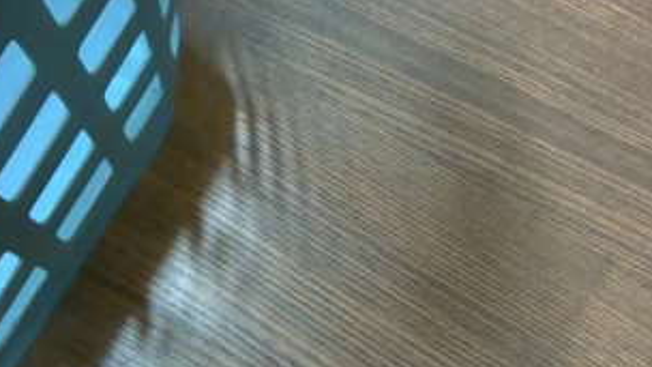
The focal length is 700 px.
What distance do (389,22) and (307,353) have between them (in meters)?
0.14

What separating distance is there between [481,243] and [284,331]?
80 millimetres

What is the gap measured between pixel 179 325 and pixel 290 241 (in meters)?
0.05

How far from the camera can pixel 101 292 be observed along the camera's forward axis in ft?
0.84

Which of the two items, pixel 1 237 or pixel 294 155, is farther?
pixel 294 155

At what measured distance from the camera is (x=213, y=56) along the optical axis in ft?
0.95

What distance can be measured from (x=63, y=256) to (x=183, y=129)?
0.08m

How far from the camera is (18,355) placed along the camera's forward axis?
8.94 inches

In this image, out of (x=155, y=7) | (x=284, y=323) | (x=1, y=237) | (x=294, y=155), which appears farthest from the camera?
(x=294, y=155)

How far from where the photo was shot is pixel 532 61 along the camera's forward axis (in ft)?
0.92

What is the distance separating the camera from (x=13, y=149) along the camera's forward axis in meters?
0.16

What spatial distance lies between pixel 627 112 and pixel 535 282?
0.08 metres

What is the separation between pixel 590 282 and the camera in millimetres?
249

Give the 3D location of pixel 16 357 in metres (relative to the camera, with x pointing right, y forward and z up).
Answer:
(-0.099, 0.226, -0.056)

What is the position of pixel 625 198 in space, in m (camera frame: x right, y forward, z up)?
(0.115, 0.259, -0.005)

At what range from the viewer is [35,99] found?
0.16 meters

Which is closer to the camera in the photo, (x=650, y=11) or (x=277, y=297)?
(x=277, y=297)

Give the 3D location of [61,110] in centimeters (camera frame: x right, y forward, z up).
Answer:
(-6.3, 17.5, 1.7)

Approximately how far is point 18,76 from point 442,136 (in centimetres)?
16.1

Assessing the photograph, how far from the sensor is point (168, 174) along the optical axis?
27.2 cm

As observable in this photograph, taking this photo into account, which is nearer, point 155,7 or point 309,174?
point 155,7

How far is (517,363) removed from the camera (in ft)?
0.79

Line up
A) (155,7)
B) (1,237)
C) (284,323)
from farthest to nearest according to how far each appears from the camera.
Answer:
(284,323) → (155,7) → (1,237)
